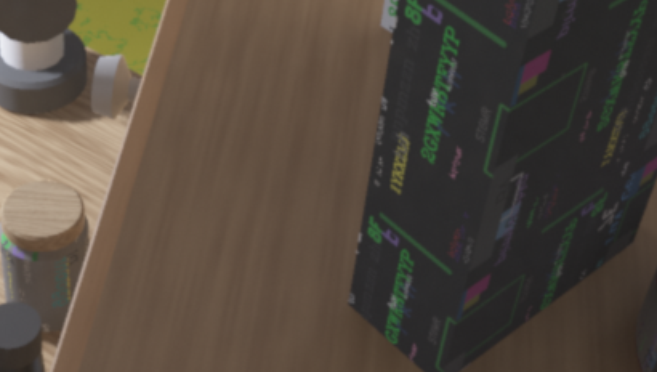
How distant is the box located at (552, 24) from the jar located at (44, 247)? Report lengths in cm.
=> 64.5cm.
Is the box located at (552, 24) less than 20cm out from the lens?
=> No.
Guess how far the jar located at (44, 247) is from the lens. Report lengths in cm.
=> 90.3cm.
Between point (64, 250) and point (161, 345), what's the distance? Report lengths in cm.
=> 53.1cm.
